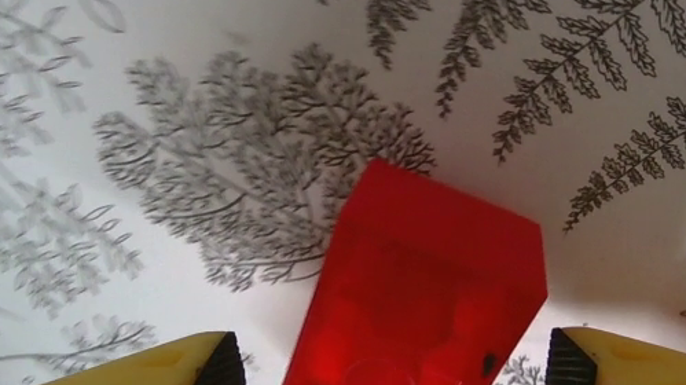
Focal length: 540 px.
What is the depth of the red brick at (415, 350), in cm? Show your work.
Real size ≈ 3.1 cm
Edges: (307, 310), (494, 380)
Apparent size = √((494 − 307)² + (380 − 310)²) = 200 px
Distance from the camera = focal length × real size / apparent size = 540 × 3.1 / 200 = 8.4 cm
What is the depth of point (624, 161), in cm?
8.9
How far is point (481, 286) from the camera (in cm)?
7.7
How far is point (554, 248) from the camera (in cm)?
9.8
